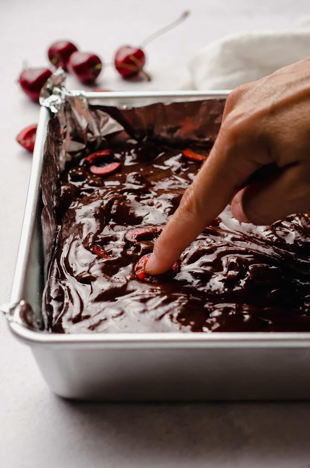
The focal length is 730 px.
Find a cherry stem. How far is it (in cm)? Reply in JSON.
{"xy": [164, 29], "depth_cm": 58.2}
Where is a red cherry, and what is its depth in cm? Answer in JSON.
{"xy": [150, 277], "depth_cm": 33.7}
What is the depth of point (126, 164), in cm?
41.7
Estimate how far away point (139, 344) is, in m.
0.288
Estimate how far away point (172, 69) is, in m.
0.536
